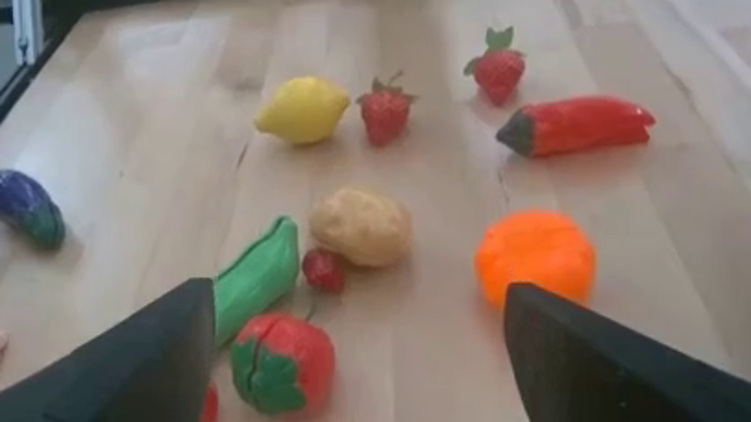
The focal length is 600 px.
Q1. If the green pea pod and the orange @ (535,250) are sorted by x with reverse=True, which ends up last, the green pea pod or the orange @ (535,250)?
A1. the green pea pod

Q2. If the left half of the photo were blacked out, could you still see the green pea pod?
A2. no

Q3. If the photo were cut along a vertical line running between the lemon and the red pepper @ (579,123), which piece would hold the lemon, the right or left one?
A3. left

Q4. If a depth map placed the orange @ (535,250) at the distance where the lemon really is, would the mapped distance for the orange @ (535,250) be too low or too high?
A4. too high

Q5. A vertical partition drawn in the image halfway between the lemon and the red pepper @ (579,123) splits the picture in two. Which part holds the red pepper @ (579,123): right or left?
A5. right

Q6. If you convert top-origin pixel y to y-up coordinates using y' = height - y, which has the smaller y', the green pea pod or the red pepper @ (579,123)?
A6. the green pea pod

